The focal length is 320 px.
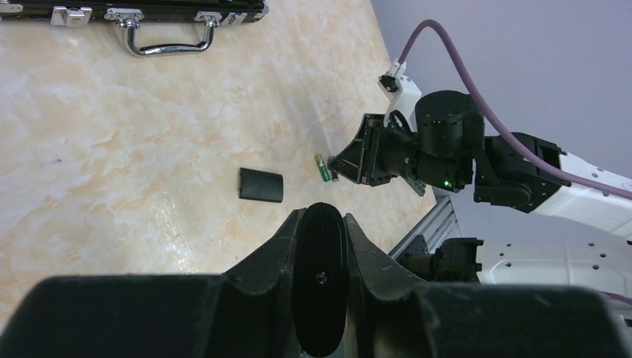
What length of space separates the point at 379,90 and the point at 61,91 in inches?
22.27

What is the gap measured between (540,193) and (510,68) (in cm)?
45.2

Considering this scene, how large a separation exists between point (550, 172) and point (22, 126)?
48.5 cm

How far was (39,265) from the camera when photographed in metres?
0.251

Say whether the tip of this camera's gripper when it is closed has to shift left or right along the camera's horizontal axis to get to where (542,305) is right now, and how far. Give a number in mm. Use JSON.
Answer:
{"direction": "right", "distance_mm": 23}

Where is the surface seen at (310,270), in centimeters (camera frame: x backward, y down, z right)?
(-9.8, 2.8, -0.3)

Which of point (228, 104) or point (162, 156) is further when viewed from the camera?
point (228, 104)

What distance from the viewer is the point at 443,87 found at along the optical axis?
30.47 inches

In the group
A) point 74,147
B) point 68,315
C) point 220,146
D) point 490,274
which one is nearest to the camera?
point 68,315

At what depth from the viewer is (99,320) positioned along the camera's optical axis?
32 millimetres

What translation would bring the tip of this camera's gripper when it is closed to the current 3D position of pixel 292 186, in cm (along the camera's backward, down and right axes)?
(-31.5, -0.8, -4.1)

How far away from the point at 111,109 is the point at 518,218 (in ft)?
2.761

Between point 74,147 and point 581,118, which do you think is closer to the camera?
point 74,147

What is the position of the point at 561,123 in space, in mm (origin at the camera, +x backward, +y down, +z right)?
(-656, -115, 495)

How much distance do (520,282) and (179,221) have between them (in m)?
0.479

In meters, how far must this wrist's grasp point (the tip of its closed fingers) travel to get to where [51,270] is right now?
0.248

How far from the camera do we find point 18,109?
0.260 meters

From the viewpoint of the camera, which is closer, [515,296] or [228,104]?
[515,296]

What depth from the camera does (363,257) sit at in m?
0.095

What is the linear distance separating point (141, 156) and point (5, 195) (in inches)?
4.12

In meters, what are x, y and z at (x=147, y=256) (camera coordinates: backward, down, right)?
(-0.309, 0.074, -0.168)

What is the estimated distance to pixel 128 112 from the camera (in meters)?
0.321

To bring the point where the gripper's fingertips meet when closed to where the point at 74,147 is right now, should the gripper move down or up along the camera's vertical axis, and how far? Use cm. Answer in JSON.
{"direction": "up", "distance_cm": 4.7}

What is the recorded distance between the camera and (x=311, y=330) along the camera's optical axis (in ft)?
0.313

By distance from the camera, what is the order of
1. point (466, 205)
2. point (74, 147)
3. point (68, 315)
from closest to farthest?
point (68, 315)
point (74, 147)
point (466, 205)

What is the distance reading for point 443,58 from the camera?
75.3cm

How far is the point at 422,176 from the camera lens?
0.404 meters
